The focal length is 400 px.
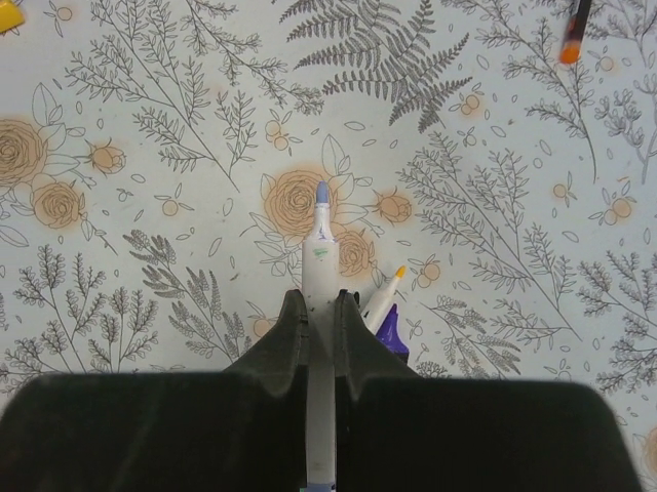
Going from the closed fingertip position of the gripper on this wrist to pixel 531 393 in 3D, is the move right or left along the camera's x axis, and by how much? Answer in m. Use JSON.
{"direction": "right", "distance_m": 0.018}

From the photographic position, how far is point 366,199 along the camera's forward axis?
244 mm

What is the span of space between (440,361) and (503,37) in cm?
20.7

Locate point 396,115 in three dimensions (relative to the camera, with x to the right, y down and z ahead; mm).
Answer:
(42, -83, 247)

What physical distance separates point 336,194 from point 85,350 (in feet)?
0.562

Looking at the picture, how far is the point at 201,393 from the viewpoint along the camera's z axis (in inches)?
1.34

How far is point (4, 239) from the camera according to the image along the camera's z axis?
0.229m

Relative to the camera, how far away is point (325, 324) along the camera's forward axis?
128 mm

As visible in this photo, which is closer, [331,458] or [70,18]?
[331,458]

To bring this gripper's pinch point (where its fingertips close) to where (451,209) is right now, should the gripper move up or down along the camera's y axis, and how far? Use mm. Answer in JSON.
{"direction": "up", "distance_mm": 44}

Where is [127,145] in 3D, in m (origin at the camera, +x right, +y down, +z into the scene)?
(-0.118, -0.062, 0.236)

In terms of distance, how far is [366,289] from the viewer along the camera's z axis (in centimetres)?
24.1

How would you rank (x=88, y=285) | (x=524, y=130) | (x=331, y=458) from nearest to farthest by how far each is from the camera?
(x=331, y=458) < (x=88, y=285) < (x=524, y=130)

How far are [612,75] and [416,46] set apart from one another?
0.129 m

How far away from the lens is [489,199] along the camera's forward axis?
24.8cm

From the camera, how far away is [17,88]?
23.3cm

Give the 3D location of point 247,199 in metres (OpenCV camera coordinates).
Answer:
(-0.048, -0.030, 0.239)

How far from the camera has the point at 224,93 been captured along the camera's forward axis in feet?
0.790

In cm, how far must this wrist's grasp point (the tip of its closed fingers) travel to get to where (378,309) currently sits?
7.6

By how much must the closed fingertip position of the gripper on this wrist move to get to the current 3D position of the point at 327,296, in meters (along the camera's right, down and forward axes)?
(0.001, -0.004, -0.015)

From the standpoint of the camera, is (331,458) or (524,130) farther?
(524,130)

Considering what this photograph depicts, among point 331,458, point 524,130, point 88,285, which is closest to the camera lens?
point 331,458

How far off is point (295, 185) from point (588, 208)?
7.29 inches

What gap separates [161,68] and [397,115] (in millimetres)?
145

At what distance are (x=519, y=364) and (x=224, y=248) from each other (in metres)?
0.192

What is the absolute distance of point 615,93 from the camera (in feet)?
0.842

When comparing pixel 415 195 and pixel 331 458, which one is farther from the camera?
pixel 415 195
